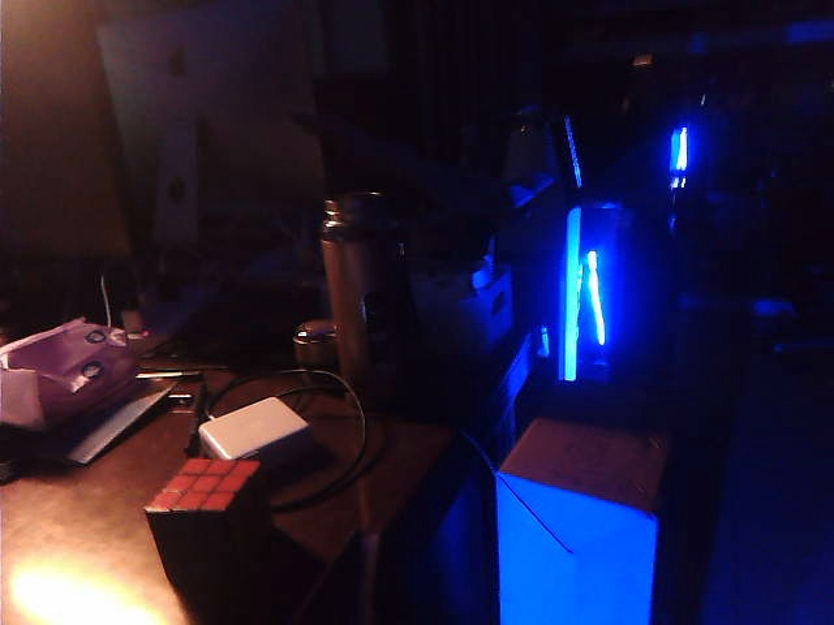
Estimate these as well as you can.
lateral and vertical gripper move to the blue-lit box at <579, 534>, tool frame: right by 11.5 centimeters and down by 27.9 centimeters
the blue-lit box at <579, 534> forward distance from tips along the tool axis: 22.0 centimeters
